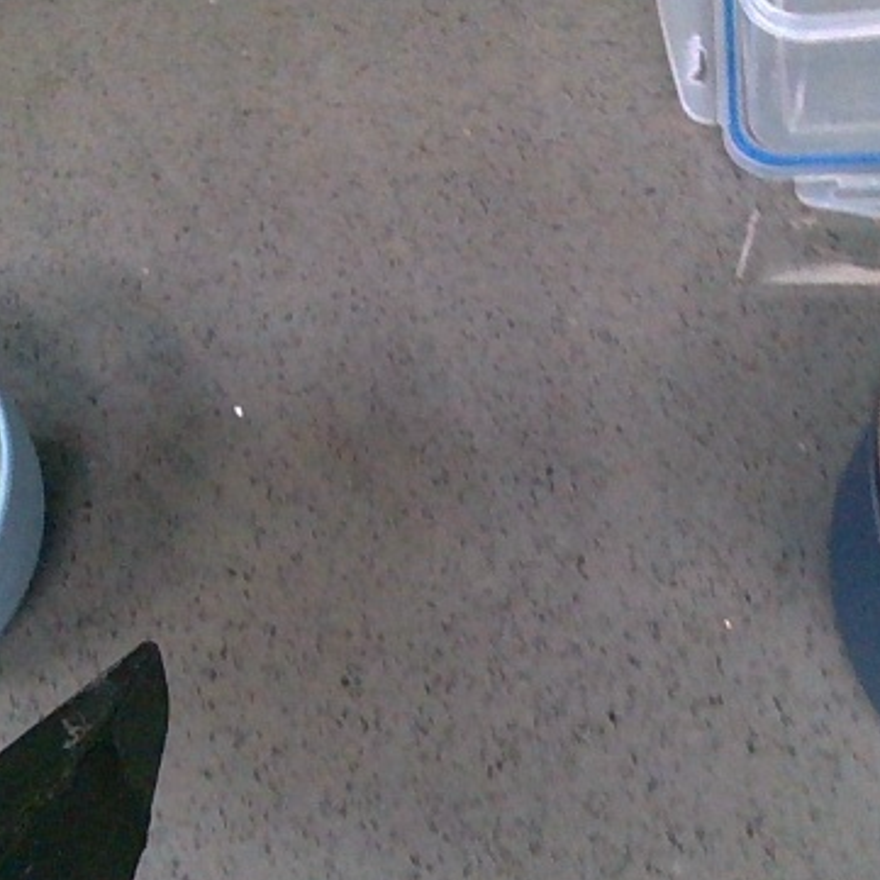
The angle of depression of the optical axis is 66 degrees.
